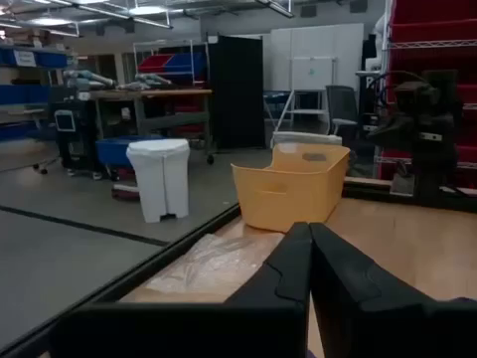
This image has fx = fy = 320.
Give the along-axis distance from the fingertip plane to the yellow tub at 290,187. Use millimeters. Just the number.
407
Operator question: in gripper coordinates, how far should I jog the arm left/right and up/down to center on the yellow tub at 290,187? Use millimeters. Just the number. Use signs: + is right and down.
[5, 137]
